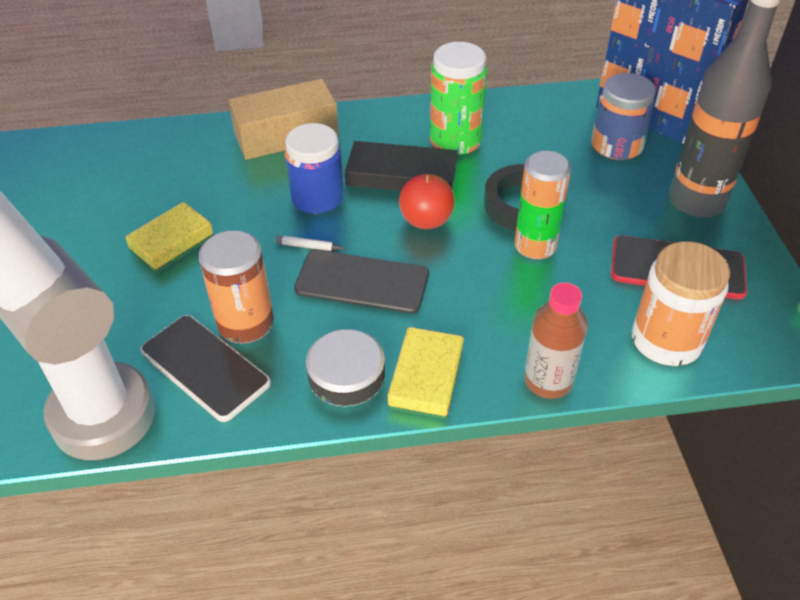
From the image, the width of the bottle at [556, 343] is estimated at 53 mm.
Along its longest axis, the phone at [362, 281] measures 154 mm.
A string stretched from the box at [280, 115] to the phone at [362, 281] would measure 294 mm.
